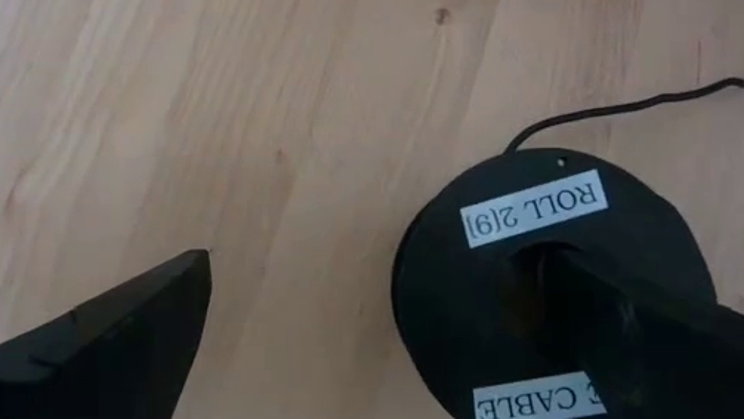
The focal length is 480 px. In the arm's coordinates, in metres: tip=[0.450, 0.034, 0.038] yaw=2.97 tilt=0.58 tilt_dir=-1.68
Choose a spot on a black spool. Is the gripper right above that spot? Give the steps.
Black spool: at (454, 302)
Going straight down, the gripper lands at: (378, 280)
Error right in the picture ≈ 0.015 m
Error up in the picture ≈ -0.006 m
Picture right, in the arm's axes = (cos(yaw), sin(yaw)) = (cos(2.97), sin(2.97)) = (-0.985, 0.171)
Picture up, in the arm's axes = (-sin(yaw), cos(yaw)) = (-0.171, -0.985)
Move = error right × picture right + error up × picture up = 0.015 × (-0.985, 0.171) + (-0.006) × (-0.171, -0.985) = (-0.014, 0.008) m
Goal = tip + move = (0.450, 0.034) + (-0.014, 0.008) = (0.436, 0.042) m
Length of the move = √((-0.014)² + 0.008²) = 0.016 m
Lined up (within 0.02 m)? 0.016 < 0.02, so yes
